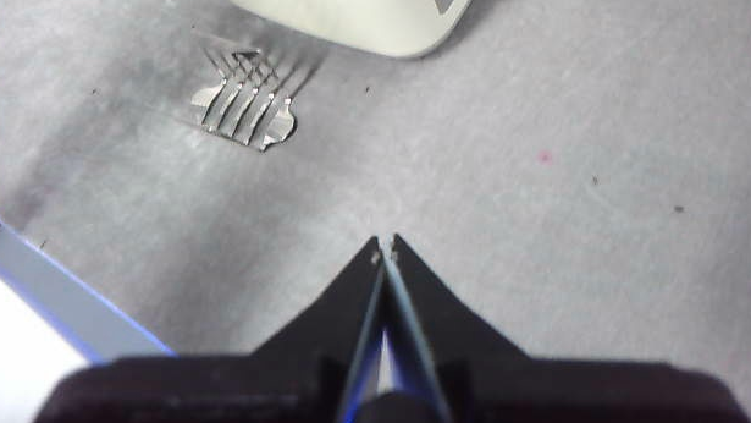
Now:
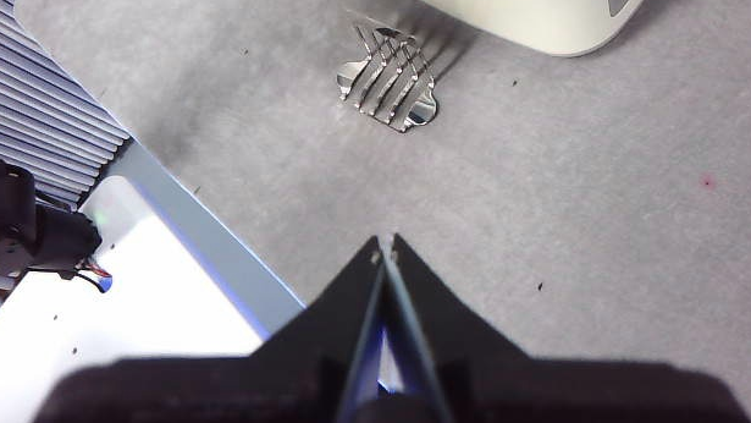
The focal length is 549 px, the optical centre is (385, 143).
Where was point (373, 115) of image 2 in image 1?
[231, 138]
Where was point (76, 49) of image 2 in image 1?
out of view
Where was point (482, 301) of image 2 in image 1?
hidden
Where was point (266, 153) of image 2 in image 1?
[119, 192]
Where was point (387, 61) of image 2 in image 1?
[242, 84]
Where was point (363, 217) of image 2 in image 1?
[226, 243]
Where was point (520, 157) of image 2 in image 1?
[378, 158]
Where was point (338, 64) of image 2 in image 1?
[192, 92]
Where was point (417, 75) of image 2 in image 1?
[272, 93]
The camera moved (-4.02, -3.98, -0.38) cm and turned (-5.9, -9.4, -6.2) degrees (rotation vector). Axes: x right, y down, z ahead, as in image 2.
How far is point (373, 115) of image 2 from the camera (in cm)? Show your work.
In image 1: (231, 138)
Lens distortion: small
With the camera's turn undone = (231, 138) rotated by (5.9, 9.4, 6.2) degrees = (328, 71)
Parallax in x = 328 - 373 = -45 px
Pixels from centre = 328 - 385 = -57 px
Depth = (focal length * move right - pixels from centre * move ahead) / parallax = (549 * (-4.02) - (-57) * (-0.38)) / (-45) = (-2206.98 - 21.66) / (-45) = -2228.64 / (-45) = 49.5 cm
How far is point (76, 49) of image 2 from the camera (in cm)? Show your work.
In image 1: out of view, so can't triangulate
Estimated depth ~ 72.7 cm
